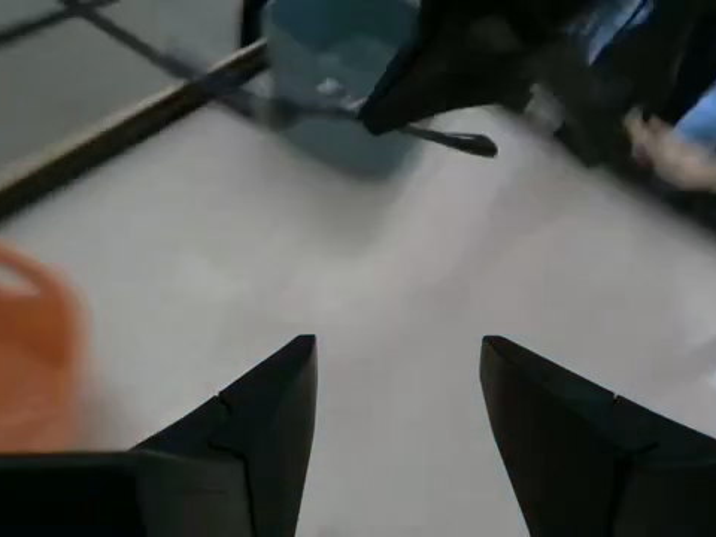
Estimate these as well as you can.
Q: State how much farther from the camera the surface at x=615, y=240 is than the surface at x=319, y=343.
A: 15.7 cm
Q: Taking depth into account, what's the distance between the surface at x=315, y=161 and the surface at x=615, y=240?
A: 36.1 cm
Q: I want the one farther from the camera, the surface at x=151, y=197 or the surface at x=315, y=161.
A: The surface at x=315, y=161
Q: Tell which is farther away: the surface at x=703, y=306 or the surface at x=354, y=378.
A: The surface at x=703, y=306
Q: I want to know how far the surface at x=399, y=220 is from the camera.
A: 50.5 cm
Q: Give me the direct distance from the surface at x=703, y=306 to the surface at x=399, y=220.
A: 35.8 cm
